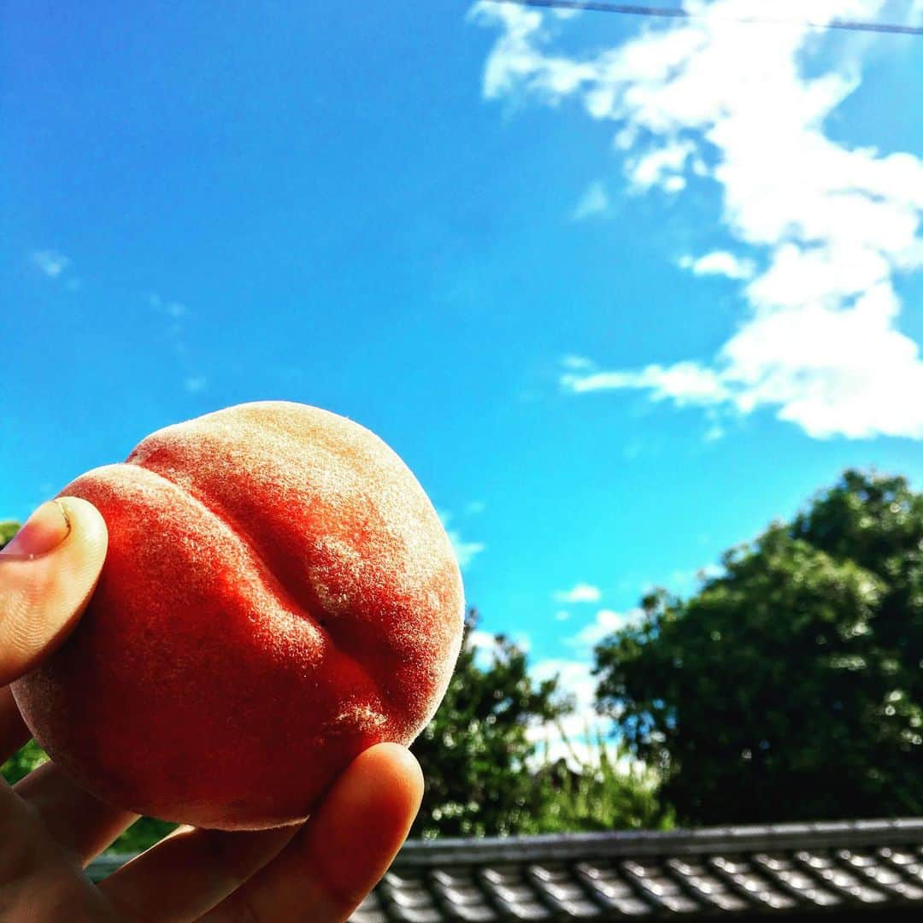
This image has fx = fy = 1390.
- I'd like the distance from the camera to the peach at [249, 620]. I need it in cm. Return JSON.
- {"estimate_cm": 22.3}
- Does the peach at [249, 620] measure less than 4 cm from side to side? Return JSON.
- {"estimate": false}
